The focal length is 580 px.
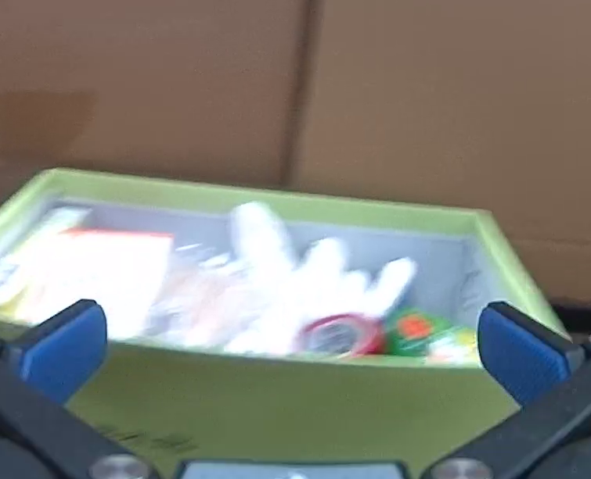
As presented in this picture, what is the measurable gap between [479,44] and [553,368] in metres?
0.279

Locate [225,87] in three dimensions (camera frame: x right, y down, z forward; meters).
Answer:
(-0.043, -0.092, 0.345)

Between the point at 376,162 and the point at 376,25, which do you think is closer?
the point at 376,25

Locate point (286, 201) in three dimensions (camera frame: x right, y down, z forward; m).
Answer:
(-0.006, -0.023, 0.349)

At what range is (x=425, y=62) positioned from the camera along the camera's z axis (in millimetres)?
331

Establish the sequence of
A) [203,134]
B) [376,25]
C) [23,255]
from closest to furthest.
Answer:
[23,255], [376,25], [203,134]

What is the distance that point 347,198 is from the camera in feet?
1.206

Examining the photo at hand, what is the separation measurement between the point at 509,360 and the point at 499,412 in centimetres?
12.7

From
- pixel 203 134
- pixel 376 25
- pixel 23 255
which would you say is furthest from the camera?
pixel 203 134

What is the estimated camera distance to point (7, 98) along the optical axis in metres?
0.338

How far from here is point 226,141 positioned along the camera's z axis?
359 mm

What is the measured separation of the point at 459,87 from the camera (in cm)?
33.8

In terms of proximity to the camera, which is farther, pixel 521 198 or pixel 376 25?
pixel 521 198

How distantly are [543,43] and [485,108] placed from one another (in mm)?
57

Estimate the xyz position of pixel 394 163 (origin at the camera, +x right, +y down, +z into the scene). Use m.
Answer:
(0.062, -0.047, 0.358)

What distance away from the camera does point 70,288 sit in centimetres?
27.3

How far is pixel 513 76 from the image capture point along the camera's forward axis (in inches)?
13.15

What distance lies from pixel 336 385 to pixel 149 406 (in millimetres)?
75

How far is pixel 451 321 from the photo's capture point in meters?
0.372

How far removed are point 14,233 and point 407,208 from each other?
0.754 ft

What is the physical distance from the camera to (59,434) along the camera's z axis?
6.5 cm

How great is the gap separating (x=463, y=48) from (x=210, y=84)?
0.156 meters
